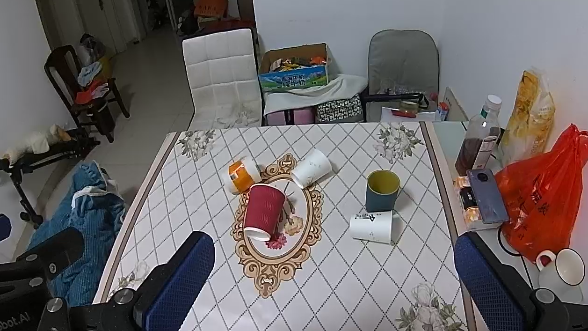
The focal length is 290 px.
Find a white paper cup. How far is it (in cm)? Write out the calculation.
Pixel: (316, 163)
Edge pixels: (292, 180), (326, 156)
Size in pixels = √((326 − 292)² + (180 − 156)²) = 42 px
Physical size ≈ 10.1 cm
Distance from the camera = focal length × physical size / size in pixels = 290 × 10.1 / 42 = 69.7 cm
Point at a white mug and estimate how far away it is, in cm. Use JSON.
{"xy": [563, 273], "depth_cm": 43.6}
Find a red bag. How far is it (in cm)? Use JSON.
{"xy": [540, 188], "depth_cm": 48.8}
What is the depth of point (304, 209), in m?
0.664
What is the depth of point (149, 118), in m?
2.194
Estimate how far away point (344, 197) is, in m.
0.690
